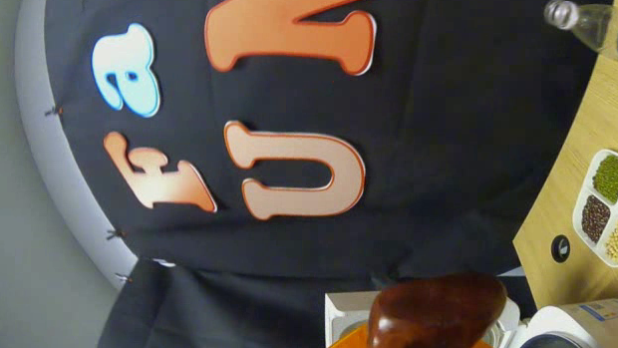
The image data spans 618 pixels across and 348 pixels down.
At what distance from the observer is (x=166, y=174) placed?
2.693ft

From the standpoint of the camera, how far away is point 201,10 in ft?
1.595

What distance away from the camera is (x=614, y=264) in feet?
0.919

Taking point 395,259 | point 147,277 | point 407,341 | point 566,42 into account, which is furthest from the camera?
point 147,277

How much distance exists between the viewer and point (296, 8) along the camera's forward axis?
0.456 m

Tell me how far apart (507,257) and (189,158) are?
1002 millimetres

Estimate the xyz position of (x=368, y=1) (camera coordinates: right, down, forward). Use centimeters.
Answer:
(7.4, -30.7, 43.1)

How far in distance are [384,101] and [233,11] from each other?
0.333 meters

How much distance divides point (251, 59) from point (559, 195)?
66.7 cm

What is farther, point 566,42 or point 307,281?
point 307,281

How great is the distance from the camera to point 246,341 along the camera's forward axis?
831mm

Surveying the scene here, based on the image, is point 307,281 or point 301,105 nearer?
point 301,105

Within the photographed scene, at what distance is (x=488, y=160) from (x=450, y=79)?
0.245 meters

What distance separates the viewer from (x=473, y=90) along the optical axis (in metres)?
0.504

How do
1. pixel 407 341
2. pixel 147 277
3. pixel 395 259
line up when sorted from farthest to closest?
1. pixel 147 277
2. pixel 395 259
3. pixel 407 341

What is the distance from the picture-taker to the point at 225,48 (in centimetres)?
52.4

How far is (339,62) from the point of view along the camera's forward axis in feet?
1.683

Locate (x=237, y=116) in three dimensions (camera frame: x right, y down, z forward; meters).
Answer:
(-0.151, -0.132, 0.643)

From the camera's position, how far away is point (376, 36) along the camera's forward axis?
0.472 m

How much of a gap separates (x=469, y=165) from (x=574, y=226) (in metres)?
0.287

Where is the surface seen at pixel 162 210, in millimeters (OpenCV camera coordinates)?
(-472, 125, 936)

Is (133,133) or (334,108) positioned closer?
(334,108)

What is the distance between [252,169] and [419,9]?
526 mm
